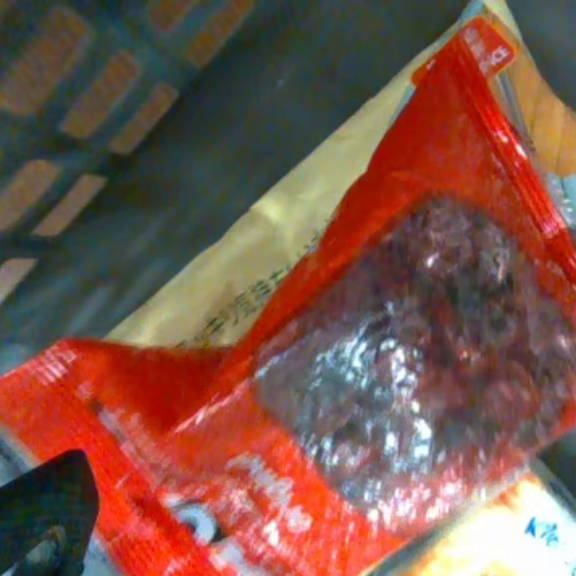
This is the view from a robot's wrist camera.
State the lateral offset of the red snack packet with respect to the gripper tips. 22 millimetres to the right.
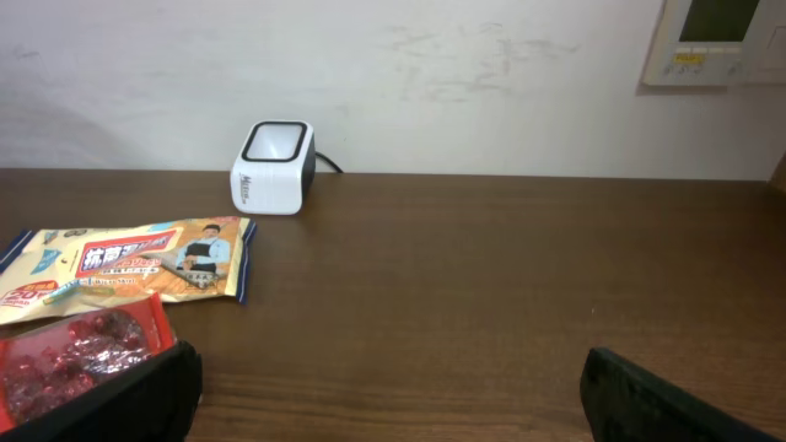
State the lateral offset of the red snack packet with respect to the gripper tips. 211 millimetres to the left.
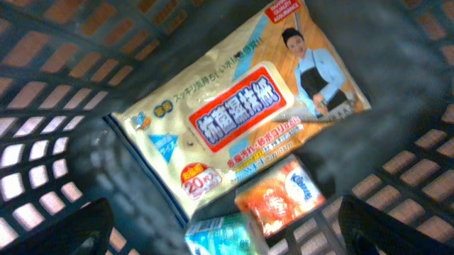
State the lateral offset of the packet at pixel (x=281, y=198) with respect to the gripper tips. 52 millimetres to the right.
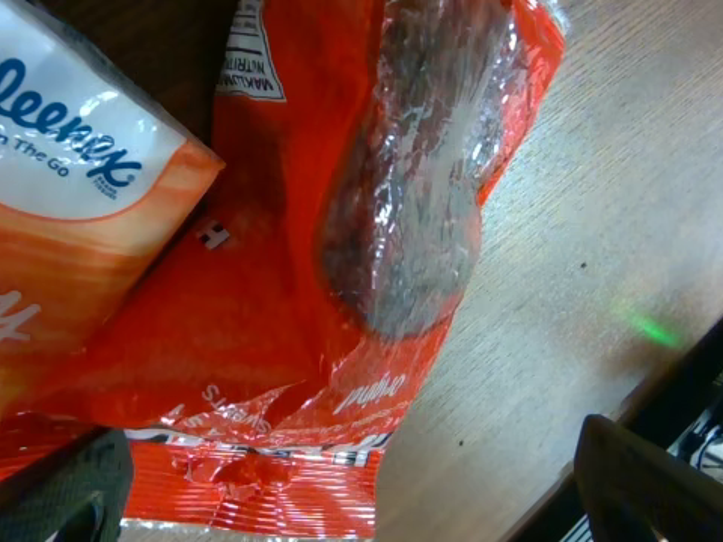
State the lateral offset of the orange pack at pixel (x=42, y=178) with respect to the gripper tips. 49 millimetres to the left.
